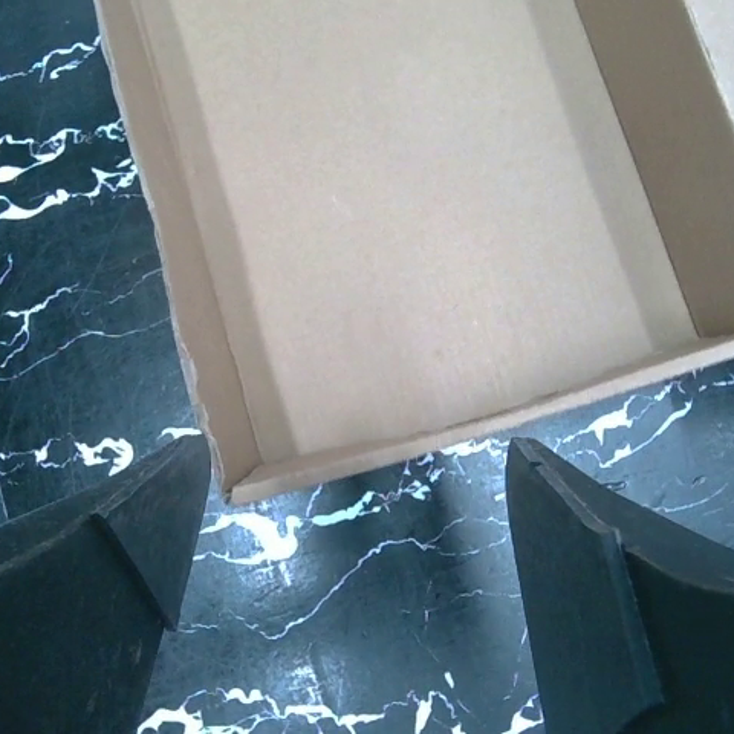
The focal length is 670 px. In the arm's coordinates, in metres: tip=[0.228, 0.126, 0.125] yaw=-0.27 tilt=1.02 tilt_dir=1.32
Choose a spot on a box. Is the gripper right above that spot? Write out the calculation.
Box: at (509, 205)
Where the gripper would land: (371, 461)
Offset right in the picture ≈ 0.057 m
Offset up in the picture ≈ 0.102 m
Picture right, in the arm's axes = (cos(yaw), sin(yaw)) = (cos(-0.27), sin(-0.27)) = (0.964, -0.267)
Picture up, in the arm's axes = (-sin(yaw), cos(yaw)) = (0.267, 0.964)
Move = offset right × picture right + offset up × picture up = 0.057 × (0.964, -0.267) + 0.102 × (0.267, 0.964) = (0.082, 0.083) m
Target = tip + move = (0.228, 0.126) + (0.082, 0.083) = (0.310, 0.209) m
Length of the move = √(0.082² + 0.083²) = 0.117 m
Lined up (within 0.02 m)? 0.117 ≥ 0.02, so no
